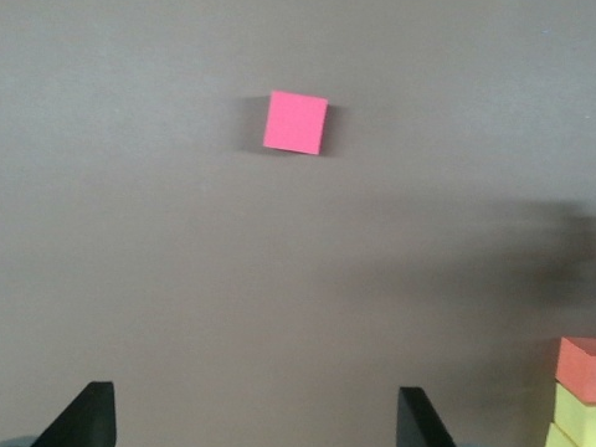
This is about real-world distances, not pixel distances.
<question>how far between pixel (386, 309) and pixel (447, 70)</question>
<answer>30.1 cm</answer>
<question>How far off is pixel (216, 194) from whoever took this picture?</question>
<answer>58.8 cm</answer>
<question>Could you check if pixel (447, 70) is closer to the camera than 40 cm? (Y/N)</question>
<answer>N</answer>
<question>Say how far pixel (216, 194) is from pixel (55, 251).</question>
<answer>21.7 cm</answer>
